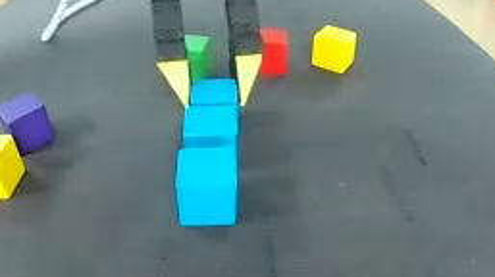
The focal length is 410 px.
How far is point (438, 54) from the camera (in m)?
0.357
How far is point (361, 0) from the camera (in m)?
0.477
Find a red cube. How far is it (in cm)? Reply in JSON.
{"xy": [274, 37], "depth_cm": 32.3}
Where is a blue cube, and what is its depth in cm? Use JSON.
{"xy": [205, 168], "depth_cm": 20.6}
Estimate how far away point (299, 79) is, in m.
0.326
